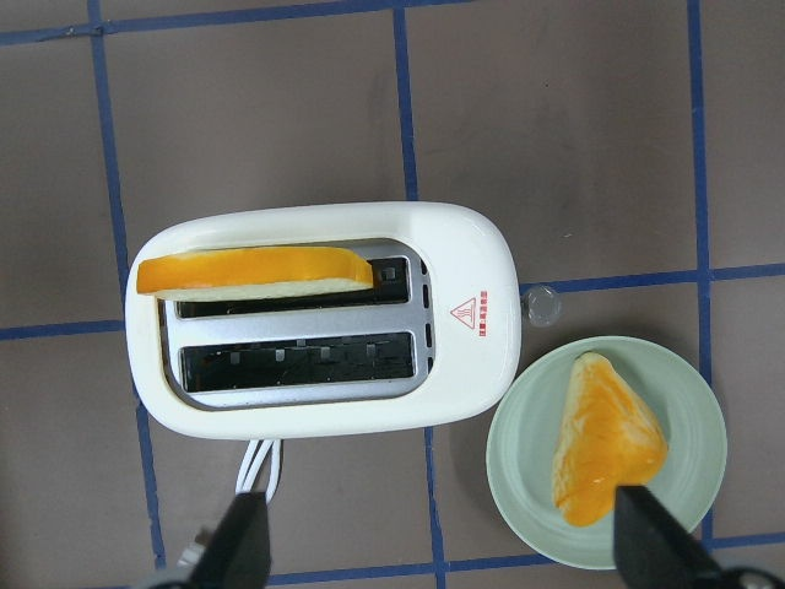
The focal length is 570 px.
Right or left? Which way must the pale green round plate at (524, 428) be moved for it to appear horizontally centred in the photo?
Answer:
left
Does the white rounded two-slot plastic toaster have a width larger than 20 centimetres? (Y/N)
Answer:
N
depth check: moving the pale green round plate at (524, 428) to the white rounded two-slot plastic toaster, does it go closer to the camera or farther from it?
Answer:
closer
